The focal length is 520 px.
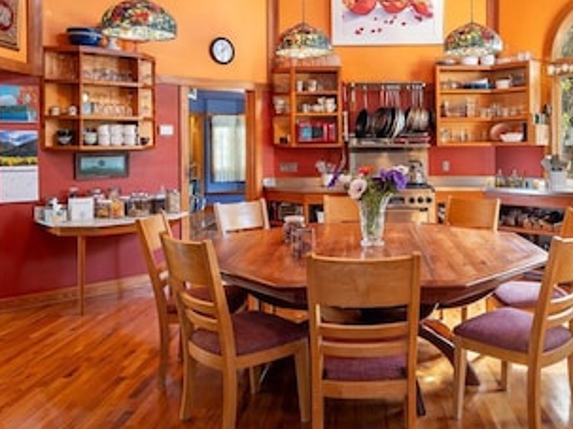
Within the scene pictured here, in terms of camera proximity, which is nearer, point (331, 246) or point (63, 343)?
point (331, 246)

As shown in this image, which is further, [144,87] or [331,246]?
[144,87]

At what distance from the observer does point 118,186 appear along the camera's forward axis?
538cm

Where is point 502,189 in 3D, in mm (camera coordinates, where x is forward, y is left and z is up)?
(5394, -2350, 271)

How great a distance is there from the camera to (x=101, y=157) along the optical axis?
528cm

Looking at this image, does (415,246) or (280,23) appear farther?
(280,23)

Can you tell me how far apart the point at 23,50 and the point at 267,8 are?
2621 mm

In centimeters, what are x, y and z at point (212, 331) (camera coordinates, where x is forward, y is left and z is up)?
(269, 33, -55)

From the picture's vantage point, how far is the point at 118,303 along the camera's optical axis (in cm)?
519

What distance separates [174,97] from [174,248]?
346 centimetres

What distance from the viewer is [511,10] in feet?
18.5

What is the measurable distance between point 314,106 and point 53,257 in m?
3.05

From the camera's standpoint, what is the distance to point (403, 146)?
19.4 ft

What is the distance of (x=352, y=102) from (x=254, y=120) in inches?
46.7

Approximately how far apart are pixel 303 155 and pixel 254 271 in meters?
3.90

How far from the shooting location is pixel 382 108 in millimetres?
5966

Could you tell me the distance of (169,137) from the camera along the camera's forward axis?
5688 millimetres

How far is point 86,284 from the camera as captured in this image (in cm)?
524

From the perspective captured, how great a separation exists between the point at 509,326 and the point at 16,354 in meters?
3.30

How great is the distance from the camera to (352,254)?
2.84 meters

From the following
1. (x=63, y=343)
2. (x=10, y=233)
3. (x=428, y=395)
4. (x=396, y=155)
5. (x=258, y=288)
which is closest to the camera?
(x=258, y=288)

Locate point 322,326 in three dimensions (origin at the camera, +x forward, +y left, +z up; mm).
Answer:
(2202, -163, -446)

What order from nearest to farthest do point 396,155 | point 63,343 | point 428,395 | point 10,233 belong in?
point 428,395
point 63,343
point 10,233
point 396,155
